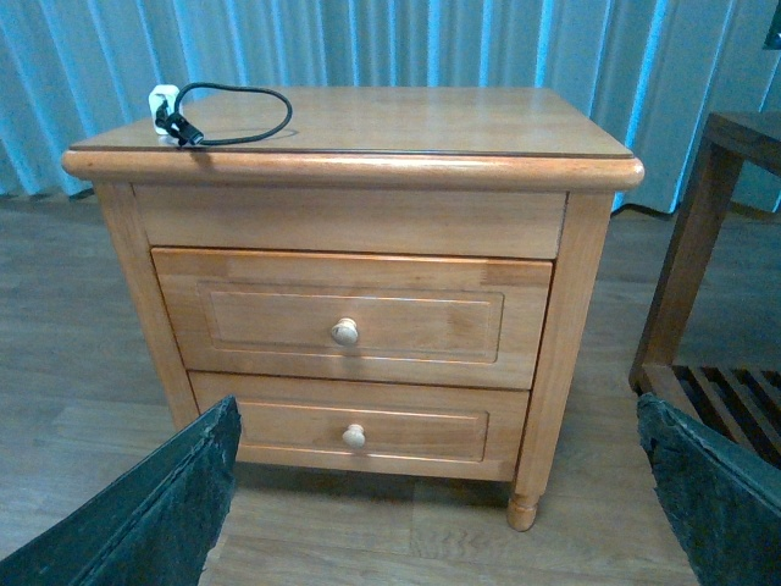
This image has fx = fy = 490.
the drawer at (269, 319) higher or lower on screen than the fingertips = higher
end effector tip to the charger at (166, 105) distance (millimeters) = 408
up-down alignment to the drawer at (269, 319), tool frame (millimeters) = down by 193
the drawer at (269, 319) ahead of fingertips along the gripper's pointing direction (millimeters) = 338
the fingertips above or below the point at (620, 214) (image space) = below
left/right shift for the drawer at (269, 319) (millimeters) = left by 132
